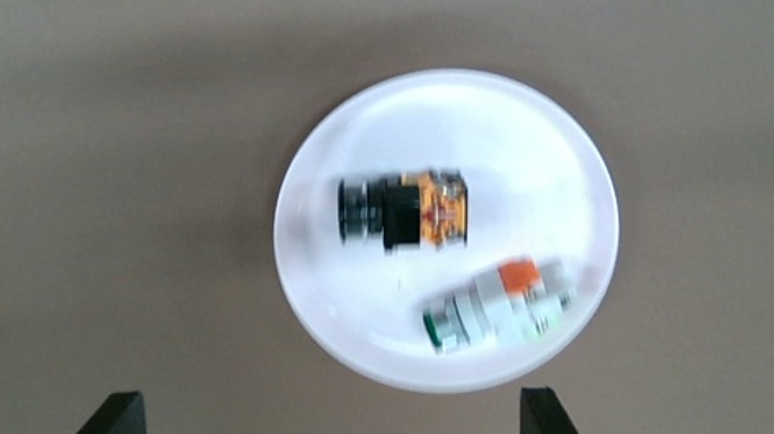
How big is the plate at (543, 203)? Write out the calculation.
True size ≈ 18.8 cm
Edge pixels: (274, 230), (617, 230)
Apparent size = 617 - 274 = 343 px
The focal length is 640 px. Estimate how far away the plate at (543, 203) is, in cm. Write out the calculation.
Distance from the camera = focal length * true size / apparent size = 640 * 18.8 / 343 = 35.1 cm
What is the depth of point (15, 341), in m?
0.386
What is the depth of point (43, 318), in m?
0.381
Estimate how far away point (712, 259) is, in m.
0.363
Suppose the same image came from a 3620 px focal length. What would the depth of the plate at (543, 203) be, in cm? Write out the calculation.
Distance from the camera = focal length * true size / apparent size = 3620 * 18.8 / 343 = 198.4 cm
